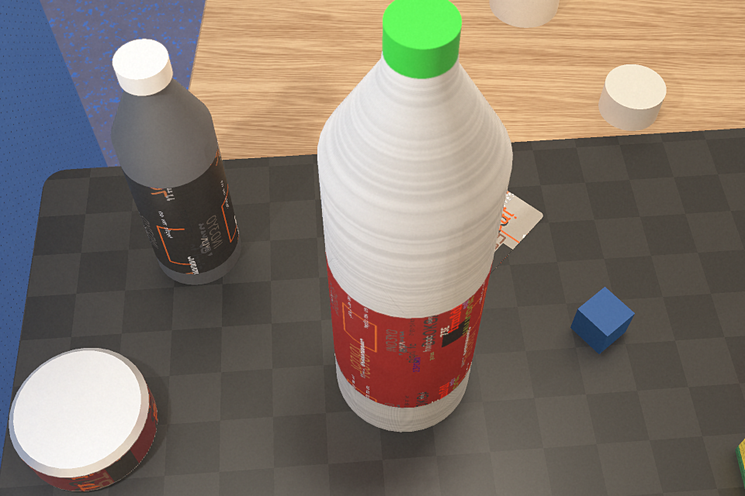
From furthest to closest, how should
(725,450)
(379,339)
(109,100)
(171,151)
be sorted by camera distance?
(109,100) > (725,450) > (171,151) > (379,339)

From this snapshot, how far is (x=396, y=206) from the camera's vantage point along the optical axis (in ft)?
1.242

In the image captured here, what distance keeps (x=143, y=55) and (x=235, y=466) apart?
25.7 centimetres

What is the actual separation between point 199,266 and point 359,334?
0.588ft

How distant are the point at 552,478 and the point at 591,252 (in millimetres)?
173

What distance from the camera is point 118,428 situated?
54.5cm

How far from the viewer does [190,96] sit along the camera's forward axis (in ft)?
1.734

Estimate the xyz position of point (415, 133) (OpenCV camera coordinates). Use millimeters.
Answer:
(17, -46, 362)

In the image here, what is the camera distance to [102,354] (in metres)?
0.571

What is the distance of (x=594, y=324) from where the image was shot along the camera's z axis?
1.940 ft

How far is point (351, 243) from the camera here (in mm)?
412

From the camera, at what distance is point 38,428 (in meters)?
0.545

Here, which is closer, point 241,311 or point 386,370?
point 386,370

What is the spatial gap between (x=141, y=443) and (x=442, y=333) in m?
0.211

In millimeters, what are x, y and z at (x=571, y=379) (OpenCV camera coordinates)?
(132, 87, 599)

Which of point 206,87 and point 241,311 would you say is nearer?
point 241,311

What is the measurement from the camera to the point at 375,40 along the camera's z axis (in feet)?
2.523
